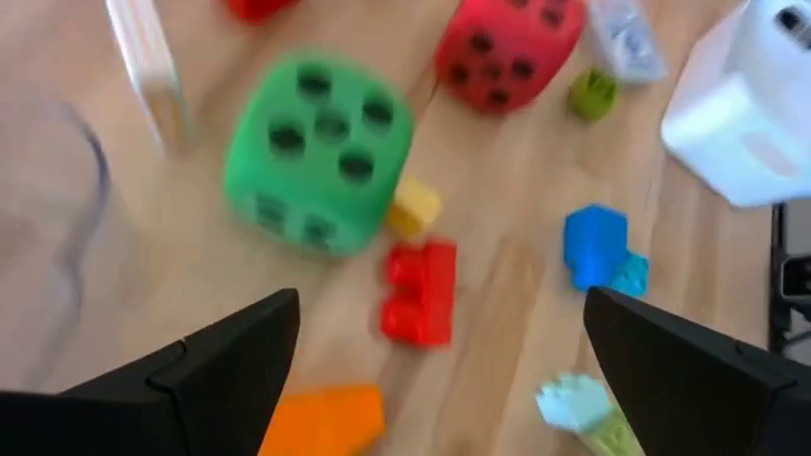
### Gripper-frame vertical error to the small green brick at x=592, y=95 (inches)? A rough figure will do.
2 in up.

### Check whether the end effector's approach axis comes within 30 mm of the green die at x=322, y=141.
No.

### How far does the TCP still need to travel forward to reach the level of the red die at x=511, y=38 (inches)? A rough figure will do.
7 in.

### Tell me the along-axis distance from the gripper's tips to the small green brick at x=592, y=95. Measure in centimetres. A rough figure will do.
26 cm.

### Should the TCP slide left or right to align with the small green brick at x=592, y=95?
Right.

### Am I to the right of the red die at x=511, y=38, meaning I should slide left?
No.

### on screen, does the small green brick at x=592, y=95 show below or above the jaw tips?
Above.

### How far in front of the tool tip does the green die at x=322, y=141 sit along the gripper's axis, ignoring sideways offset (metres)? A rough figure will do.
0.09 m.

